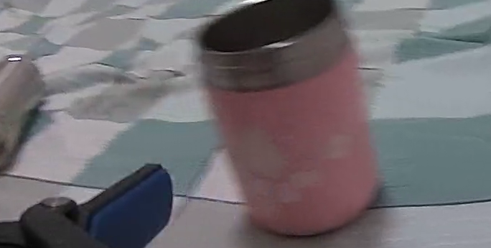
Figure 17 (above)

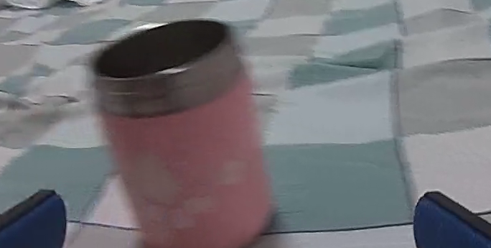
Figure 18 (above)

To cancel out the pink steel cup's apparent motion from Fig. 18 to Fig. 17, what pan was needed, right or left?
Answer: right
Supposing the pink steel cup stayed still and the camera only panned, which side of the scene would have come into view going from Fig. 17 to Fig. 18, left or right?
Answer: right
